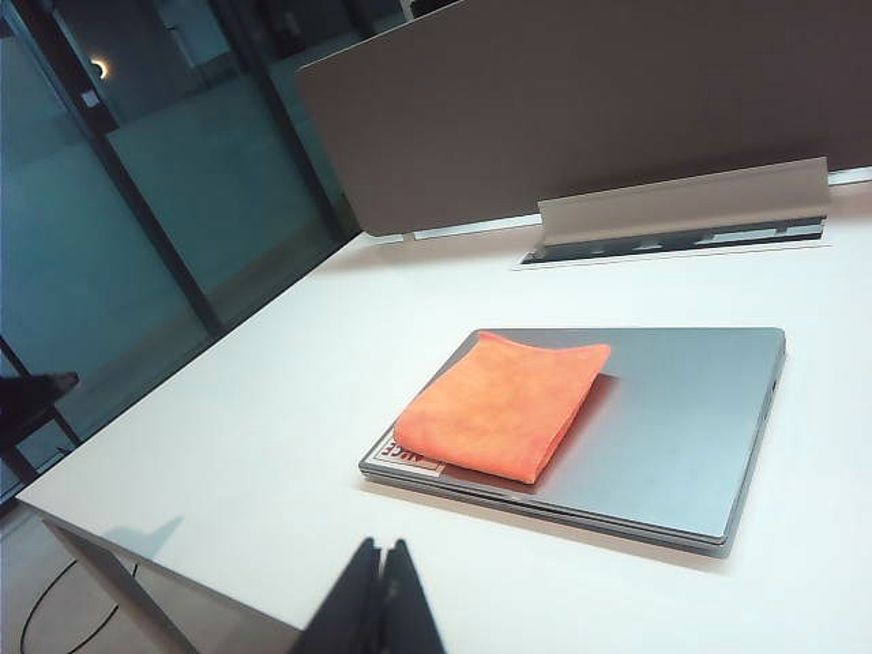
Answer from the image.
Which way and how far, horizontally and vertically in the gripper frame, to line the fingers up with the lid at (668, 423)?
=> Move 174 mm to the right and 231 mm down.
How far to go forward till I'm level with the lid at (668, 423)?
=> About 308 mm.
